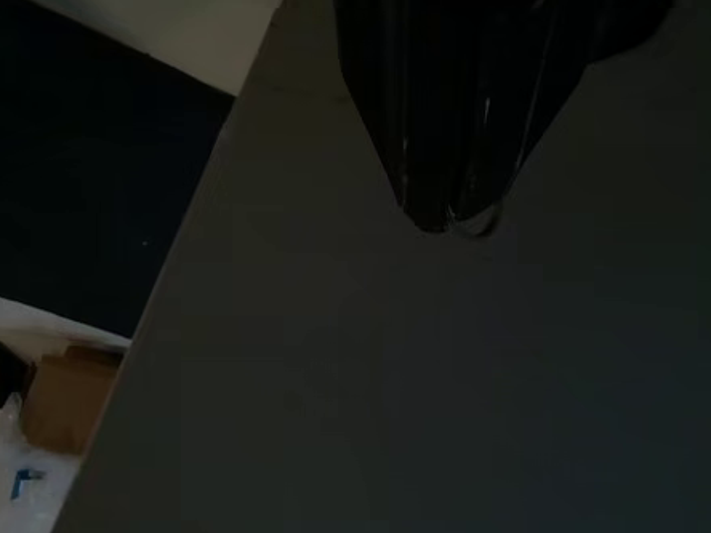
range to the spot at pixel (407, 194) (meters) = 0.087
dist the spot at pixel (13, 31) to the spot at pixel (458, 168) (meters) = 1.070
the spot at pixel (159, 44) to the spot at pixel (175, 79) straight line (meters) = 0.056
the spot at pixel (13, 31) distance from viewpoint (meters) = 0.967
